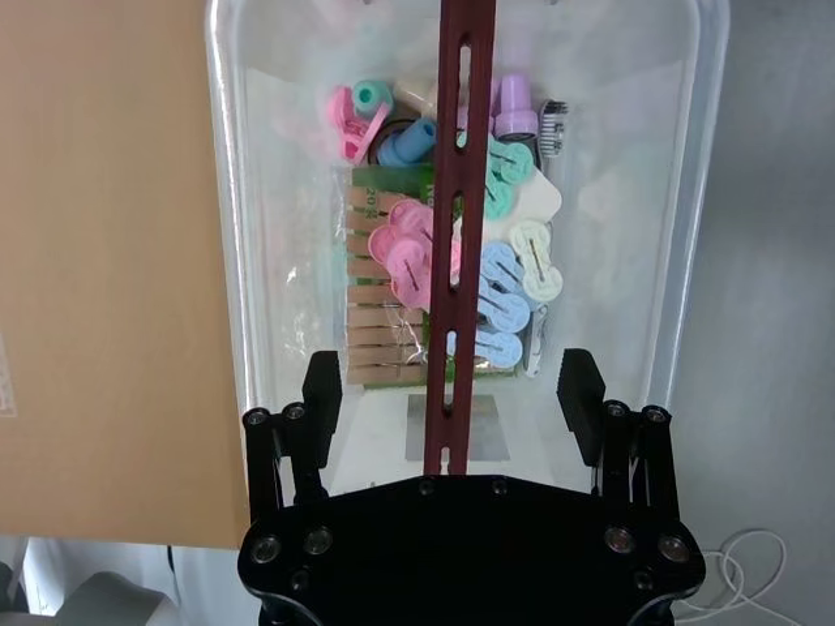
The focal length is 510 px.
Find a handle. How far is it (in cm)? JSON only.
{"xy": [462, 157], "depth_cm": 18.0}
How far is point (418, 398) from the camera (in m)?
0.36
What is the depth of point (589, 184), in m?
0.33
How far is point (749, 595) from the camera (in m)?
1.15
